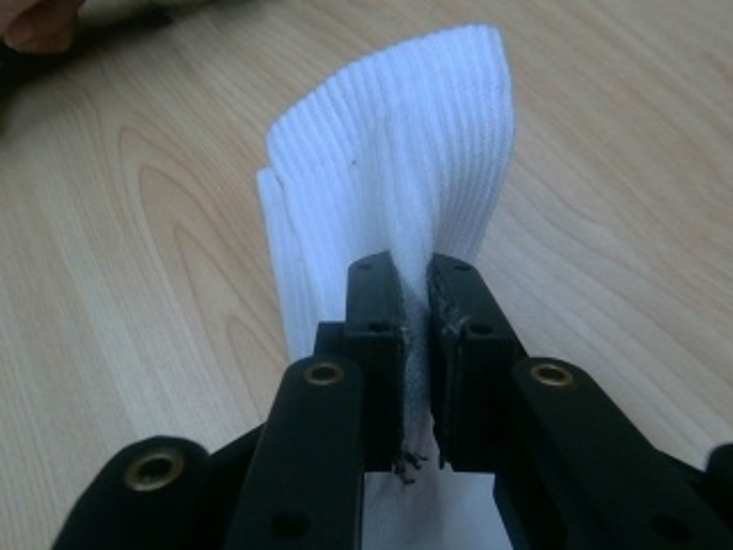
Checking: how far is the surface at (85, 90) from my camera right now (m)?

It's about 0.247 m away.

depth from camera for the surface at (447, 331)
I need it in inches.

Close to 3.2 in.

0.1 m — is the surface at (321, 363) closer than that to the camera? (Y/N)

Y.

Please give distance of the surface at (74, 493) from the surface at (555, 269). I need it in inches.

Around 7.1 in, point to point.

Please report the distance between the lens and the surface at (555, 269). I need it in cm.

Roughly 17.8 cm.

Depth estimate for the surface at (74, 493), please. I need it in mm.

Close to 161 mm.

